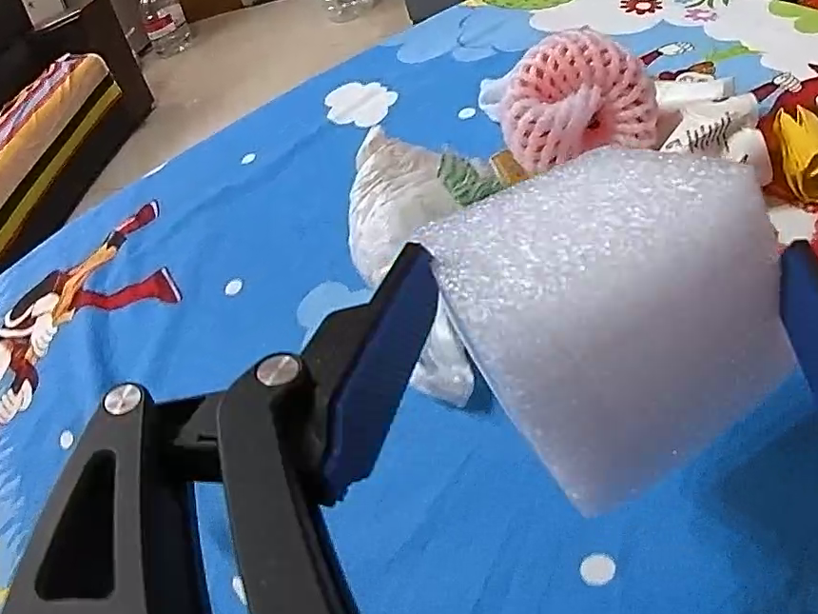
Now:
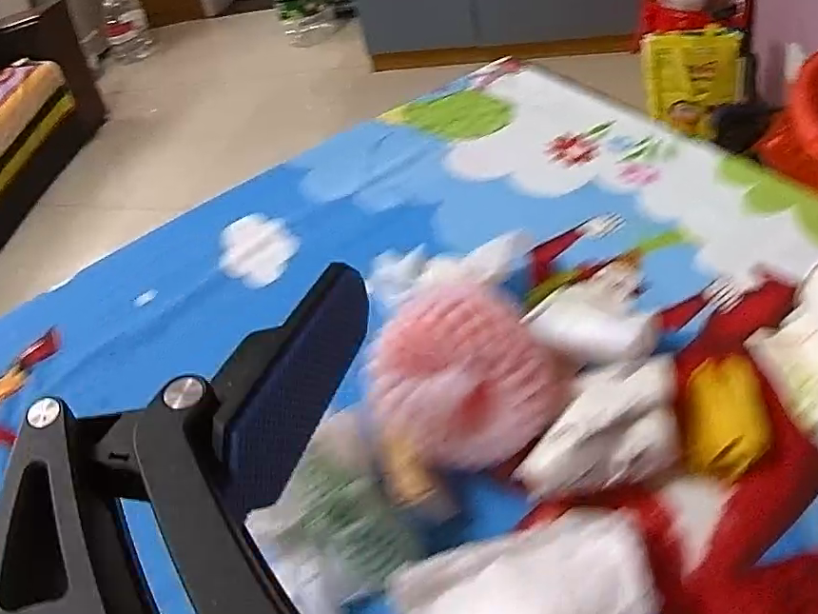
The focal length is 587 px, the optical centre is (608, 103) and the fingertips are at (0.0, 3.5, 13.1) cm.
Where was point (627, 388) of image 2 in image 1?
[722, 107]
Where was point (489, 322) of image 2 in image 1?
[605, 52]
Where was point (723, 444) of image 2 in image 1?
[810, 155]
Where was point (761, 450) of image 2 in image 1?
out of view
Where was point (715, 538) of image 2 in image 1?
[813, 248]
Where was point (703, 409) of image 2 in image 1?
[787, 137]
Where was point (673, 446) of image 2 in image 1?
[768, 166]
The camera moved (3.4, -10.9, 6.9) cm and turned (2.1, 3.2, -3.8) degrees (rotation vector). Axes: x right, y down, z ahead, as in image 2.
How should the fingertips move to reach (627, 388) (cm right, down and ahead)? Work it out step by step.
Same point in image 1: (722, 107)
Lens distortion: too large to triangulate
Estimated depth ≈ 23.5 cm
Right of the camera ≈ 0.8 cm
Down from the camera ≈ 12.5 cm
From the fingertips = (right, down, depth) − fingertips = (0.8, 12.5, 23.5) − (0.0, 3.5, 13.1) = (0.8, 9.0, 10.4) cm
Is that point where the fingertips would close? no
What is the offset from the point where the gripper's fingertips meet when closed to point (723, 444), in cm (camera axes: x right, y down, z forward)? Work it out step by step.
Same point in image 1: (810, 155)
Lens distortion: too large to triangulate
Estimated depth ≈ 23.0 cm
Right of the camera ≈ 5.2 cm
Down from the camera ≈ 15.4 cm
From the fingertips = (right, down, depth) − fingertips = (5.2, 15.4, 23.0) − (0.0, 3.5, 13.1) = (5.2, 11.9, 9.9) cm
Is that point where the fingertips would close? no
